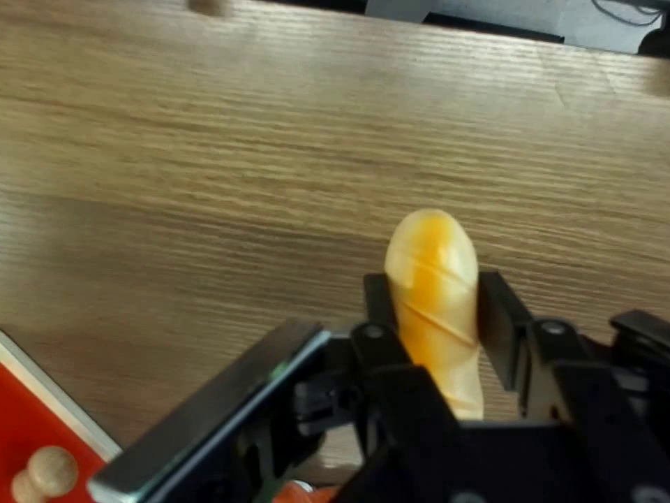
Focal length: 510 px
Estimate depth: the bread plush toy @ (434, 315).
6.0 inches
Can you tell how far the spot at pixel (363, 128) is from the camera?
11.5 inches
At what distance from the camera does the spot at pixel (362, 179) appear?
11.8 inches
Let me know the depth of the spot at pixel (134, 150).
11.8 inches
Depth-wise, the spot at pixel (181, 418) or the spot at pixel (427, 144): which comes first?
the spot at pixel (181, 418)
